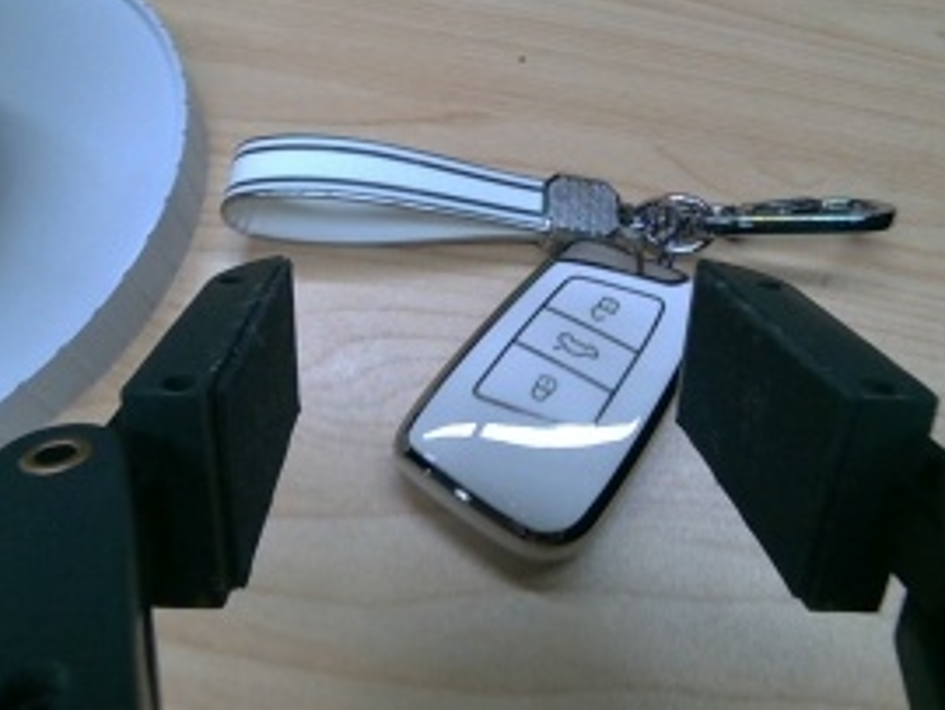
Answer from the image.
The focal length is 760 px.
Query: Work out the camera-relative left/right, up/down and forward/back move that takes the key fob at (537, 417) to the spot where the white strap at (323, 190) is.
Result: left 1.7 in, up 1.8 in and forward 1.0 in
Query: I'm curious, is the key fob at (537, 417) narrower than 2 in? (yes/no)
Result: yes
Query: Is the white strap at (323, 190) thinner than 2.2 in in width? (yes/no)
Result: yes
